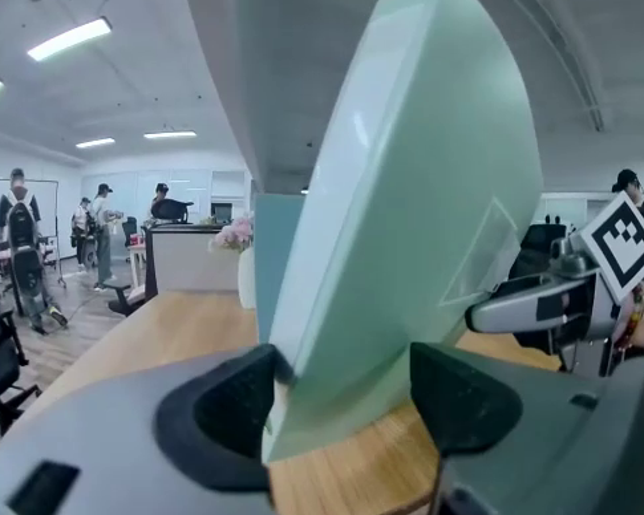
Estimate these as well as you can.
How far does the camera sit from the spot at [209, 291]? around 76.7 cm
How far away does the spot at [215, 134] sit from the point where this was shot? around 363.1 cm
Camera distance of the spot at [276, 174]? around 564.7 cm
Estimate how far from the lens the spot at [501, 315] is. around 11.5 cm
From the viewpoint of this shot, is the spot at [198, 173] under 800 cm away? yep
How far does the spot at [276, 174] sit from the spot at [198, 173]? around 221.9 cm
